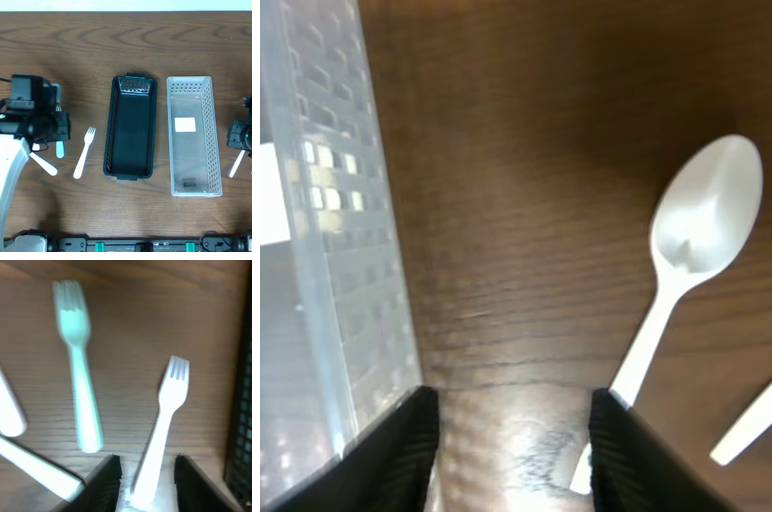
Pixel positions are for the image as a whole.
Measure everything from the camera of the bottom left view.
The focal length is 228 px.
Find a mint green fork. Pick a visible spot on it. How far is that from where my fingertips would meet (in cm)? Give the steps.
Where the fingertips would meet: pixel (143, 467), depth ≈ 9.5 cm
Mint green fork: pixel (80, 386), depth ≈ 21.9 cm
Forward = object depth - fingertip depth = 21.9 - 9.5 = 12.4 cm
Right of the fingertips ≈ -6.2 cm
Down from the fingertips ≈ -3.4 cm
Total distance = sqrt(forward^2 + right^2 + down^2) = sqrt(12.4^2 + (-6.2)^2 + (-3.4)^2) = 14.3 cm
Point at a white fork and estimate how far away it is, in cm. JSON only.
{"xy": [160, 421], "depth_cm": 23.8}
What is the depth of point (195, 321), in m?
0.236
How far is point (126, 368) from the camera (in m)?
0.228
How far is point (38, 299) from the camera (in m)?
0.206
